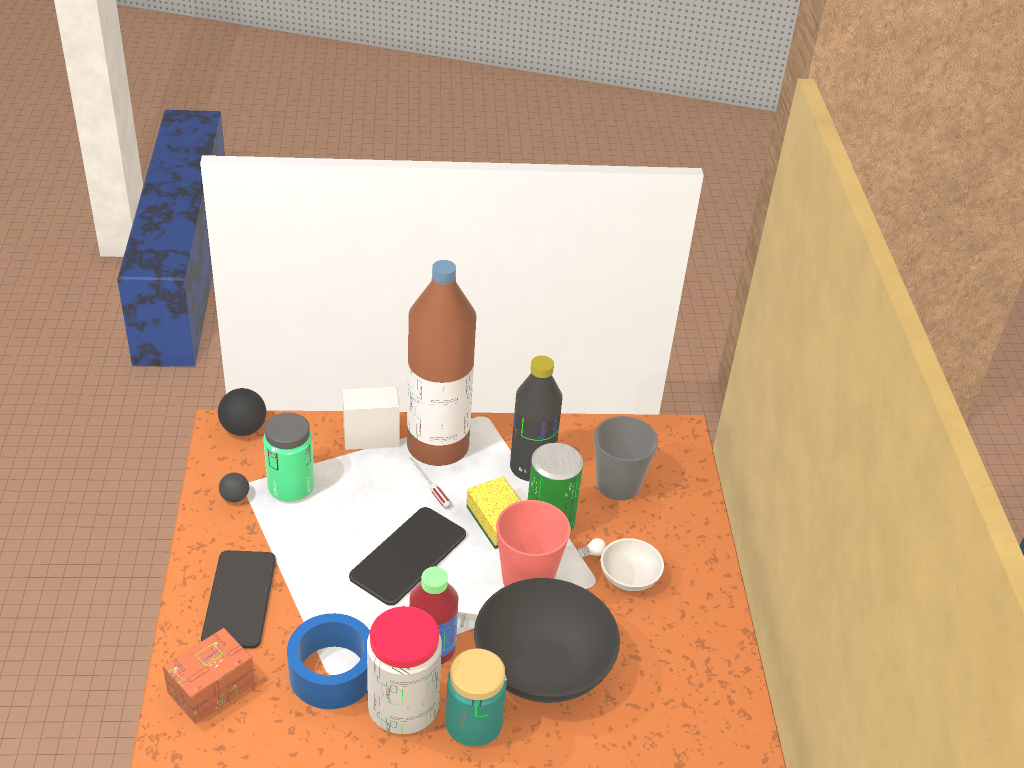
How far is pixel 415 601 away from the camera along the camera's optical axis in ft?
5.033

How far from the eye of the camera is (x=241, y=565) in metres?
1.673

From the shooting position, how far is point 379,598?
5.420 ft

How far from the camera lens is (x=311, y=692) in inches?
59.74

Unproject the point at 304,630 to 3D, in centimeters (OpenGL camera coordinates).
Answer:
(-24.4, -29.0, -155.6)

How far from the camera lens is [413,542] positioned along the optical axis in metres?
1.719

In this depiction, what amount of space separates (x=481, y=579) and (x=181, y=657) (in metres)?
0.388

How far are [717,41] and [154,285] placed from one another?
186.6cm

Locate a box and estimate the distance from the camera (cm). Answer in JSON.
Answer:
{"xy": [371, 418], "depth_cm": 181.5}

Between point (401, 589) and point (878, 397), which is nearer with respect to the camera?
point (878, 397)

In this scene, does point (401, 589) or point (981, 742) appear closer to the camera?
point (981, 742)

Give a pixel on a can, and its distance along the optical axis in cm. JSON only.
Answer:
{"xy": [557, 478], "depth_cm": 166.7}

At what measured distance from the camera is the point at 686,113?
12.694 ft

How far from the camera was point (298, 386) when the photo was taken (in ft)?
7.459

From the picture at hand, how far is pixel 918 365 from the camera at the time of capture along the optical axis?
120.7 cm

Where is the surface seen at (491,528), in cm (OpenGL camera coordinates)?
(-2.7, -18.7, -171.8)

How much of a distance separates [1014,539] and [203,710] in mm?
910

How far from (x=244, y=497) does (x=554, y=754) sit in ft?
1.783

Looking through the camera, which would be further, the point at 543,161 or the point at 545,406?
the point at 543,161
